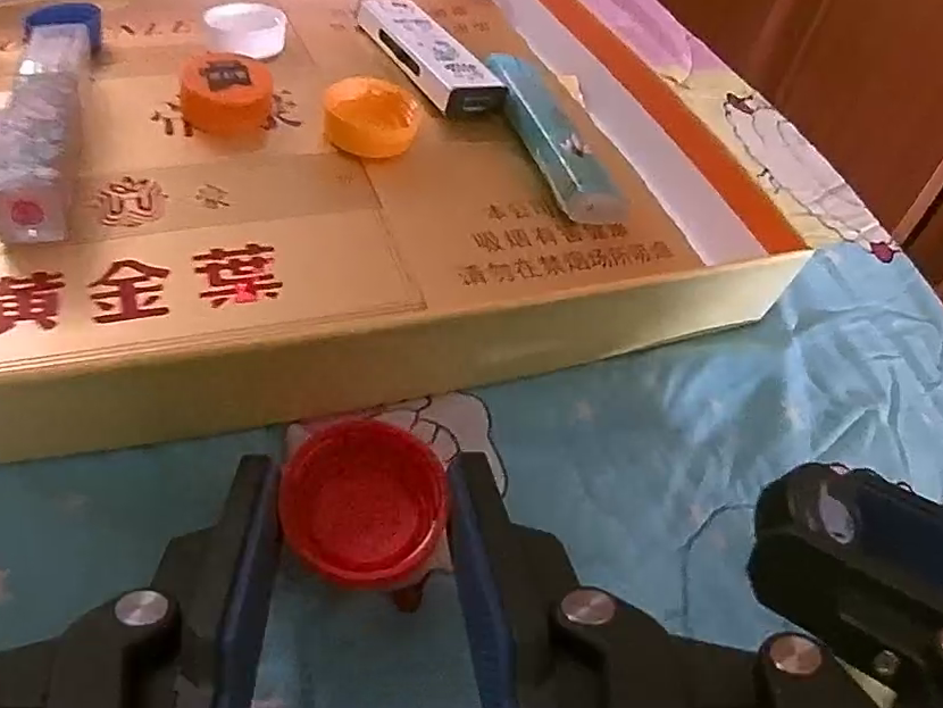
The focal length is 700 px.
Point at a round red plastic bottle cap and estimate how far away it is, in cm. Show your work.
Pixel: (364, 501)
Edges: (363, 418), (363, 589)
Size in pixels = 589 − 418 = 171 px
Physical size ≈ 3.1 cm
Distance from the camera = focal length × physical size ÷ size in pixels = 700 × 3.1 ÷ 171 = 12.7 cm
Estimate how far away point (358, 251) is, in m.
0.19
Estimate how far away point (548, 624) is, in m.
0.08
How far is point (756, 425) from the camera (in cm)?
17.0
